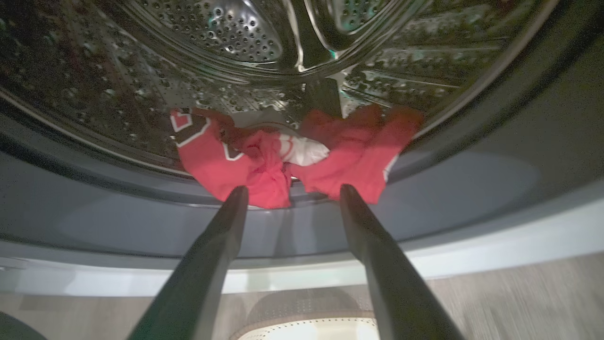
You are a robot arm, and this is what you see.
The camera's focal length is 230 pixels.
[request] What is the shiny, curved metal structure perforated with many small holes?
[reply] A washing machine or dryer drum
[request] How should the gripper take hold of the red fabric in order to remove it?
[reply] Pinch a loose fold of the fabric between the fingers and pull it gently out through the opening.
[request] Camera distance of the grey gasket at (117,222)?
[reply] Approximately 0.202 m.
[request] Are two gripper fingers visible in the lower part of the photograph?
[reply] Yes, two gripper fingers extend upward from the lower part of the photograph.
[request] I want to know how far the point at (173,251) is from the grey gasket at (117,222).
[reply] Approximately 0.056 m.
